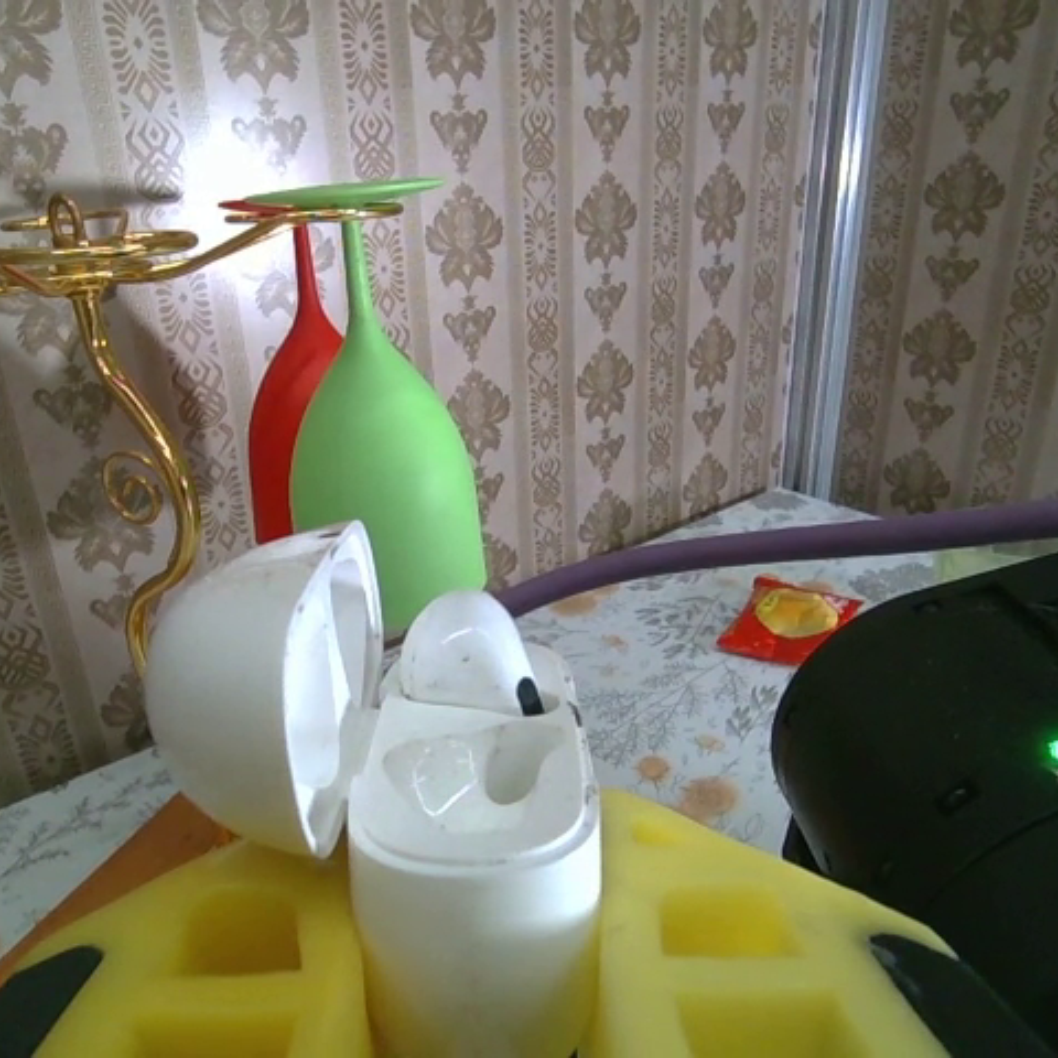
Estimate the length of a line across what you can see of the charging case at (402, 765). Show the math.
True span: about 4.6 cm
Endpoints: (242, 558), (589, 1006)
Span in the image = sqrt((589 - 242)^2 + (1006 - 558)^2) = 567 px
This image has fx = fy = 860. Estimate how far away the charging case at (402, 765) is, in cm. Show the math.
Distance = focal length * true span / span in the image = 860 * 4.6 / 567 = 7.0 cm
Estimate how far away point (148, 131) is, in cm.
48.0
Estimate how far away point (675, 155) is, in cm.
72.1
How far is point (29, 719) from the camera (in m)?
0.539
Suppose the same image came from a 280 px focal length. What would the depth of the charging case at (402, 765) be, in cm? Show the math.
Distance = focal length * true span / span in the image = 280 * 4.6 / 567 = 2.3 cm
